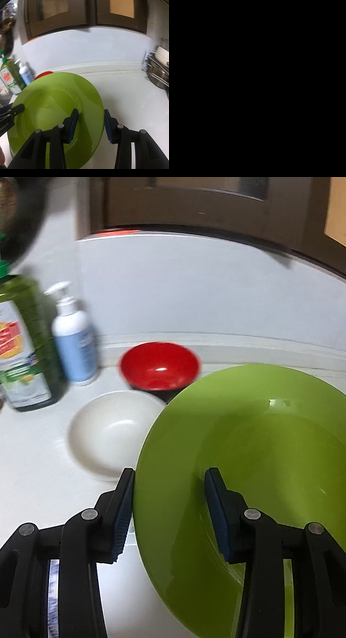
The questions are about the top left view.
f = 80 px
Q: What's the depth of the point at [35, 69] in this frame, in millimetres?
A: 372 millimetres
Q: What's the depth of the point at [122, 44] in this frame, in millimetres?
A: 316 millimetres
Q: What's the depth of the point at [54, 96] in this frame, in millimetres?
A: 151 millimetres
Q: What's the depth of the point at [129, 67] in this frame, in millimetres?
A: 389 millimetres
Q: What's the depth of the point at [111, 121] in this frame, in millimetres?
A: 80 millimetres
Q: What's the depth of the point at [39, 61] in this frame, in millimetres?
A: 344 millimetres
